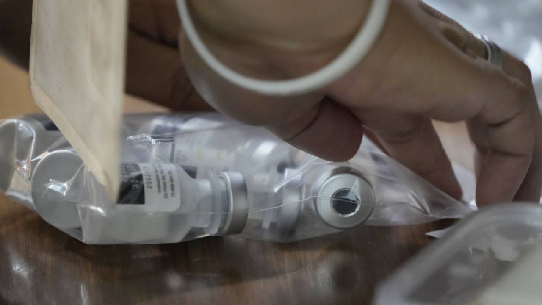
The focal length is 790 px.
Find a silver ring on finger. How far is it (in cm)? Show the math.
Position in the image: (491, 51)
Edge pixels: (479, 34), (501, 69)
Apparent size = sqrt((501 - 479)^2 + (69 - 34)^2) = 41 px
True size ≈ 1.3 cm
Distance = focal length * true size / apparent size = 790 * 1.3 / 41 = 25.0 cm
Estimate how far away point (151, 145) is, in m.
0.24
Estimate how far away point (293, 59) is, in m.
0.19
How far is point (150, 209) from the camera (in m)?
0.21
